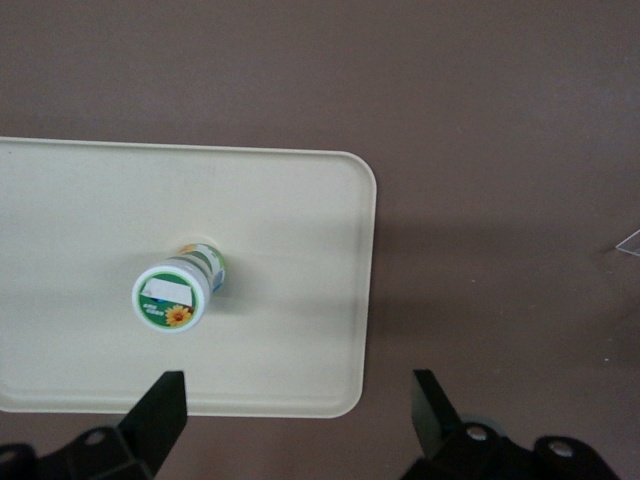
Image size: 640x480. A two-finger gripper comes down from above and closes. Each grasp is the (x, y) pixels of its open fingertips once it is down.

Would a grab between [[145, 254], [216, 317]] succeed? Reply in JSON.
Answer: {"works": true}

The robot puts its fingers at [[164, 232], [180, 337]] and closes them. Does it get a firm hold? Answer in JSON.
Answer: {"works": true}

